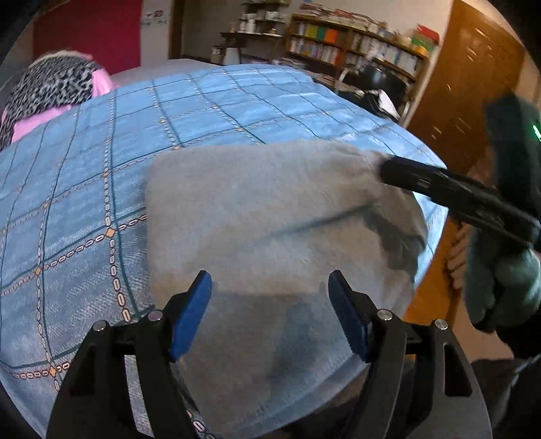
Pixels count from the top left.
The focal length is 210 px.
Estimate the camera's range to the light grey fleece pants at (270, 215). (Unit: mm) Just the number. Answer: 180
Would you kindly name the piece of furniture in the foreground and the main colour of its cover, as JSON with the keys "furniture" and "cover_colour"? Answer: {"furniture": "bed", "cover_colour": "blue"}
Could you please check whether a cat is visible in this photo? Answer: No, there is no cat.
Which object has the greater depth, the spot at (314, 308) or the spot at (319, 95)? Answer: spot at (319, 95)
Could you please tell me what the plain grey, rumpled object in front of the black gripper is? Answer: It is a grey piece of clothing made of soft fabric.
